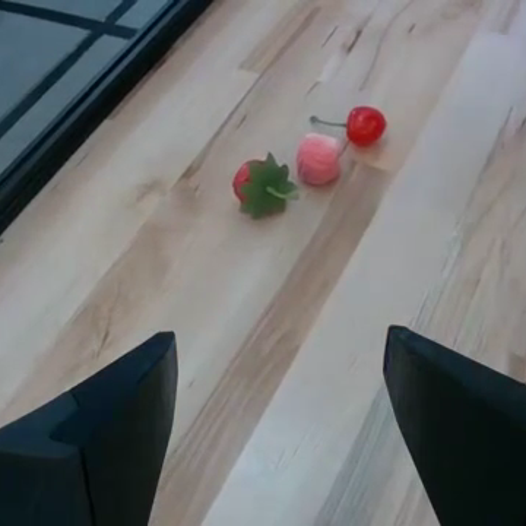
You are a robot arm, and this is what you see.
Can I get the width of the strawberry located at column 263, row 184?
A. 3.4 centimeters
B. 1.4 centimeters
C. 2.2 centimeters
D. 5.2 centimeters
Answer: A
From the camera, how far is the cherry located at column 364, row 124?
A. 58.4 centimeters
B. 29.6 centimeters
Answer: B
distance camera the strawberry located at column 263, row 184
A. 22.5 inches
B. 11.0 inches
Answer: B
